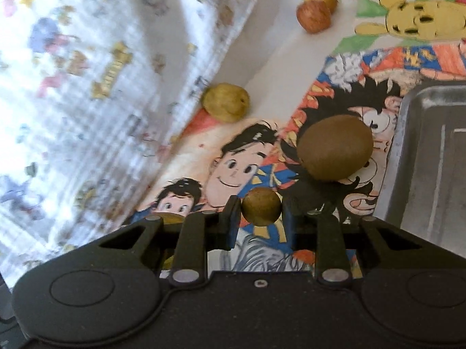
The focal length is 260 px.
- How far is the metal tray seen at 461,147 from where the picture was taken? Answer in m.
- The z-distance from the camera to the metal tray seen at 461,147 is 0.164 m.
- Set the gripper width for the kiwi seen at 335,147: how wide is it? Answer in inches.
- The kiwi seen at 335,147 measures 2.4 in across.
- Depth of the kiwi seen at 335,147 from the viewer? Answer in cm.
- The camera sees the kiwi seen at 335,147 at a depth of 19.4 cm.
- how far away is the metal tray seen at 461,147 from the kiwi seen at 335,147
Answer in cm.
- Going straight from the kiwi seen at 335,147 to the metal tray seen at 461,147 covers 11.4 cm.
